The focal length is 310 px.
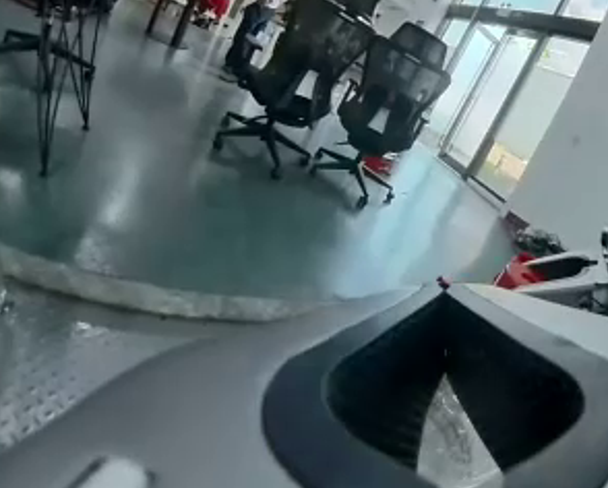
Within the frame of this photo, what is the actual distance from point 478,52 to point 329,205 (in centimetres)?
422.1

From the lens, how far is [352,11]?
1.309 meters

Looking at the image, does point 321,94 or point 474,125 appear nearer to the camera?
point 321,94

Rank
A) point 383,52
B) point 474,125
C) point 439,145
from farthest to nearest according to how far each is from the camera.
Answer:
point 439,145 > point 474,125 > point 383,52

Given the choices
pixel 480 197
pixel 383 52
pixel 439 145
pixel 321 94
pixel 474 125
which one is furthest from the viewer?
pixel 439 145

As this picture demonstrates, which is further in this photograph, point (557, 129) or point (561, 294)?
point (557, 129)

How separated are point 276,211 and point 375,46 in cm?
102.3

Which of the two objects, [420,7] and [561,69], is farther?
[420,7]

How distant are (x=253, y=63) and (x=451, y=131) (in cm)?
375.4

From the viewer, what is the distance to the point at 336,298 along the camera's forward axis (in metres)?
1.264

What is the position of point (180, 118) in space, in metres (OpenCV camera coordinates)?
(-0.795, -0.705, 1.933)

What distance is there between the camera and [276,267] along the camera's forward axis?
1.285 m

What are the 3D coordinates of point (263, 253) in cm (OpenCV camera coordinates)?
(-15.5, 3.7, 132.3)

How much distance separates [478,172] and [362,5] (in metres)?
3.265

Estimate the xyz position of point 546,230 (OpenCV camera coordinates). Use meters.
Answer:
(2.348, 0.020, 2.536)

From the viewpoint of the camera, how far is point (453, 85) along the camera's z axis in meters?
4.310

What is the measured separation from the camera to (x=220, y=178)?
5.319 feet

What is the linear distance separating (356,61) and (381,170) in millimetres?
1258

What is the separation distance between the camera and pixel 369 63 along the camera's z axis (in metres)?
1.545

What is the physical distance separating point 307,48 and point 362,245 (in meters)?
1.068

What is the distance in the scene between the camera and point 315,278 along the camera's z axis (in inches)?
51.82

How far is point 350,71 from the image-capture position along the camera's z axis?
6.130 feet

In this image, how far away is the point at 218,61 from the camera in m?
3.557
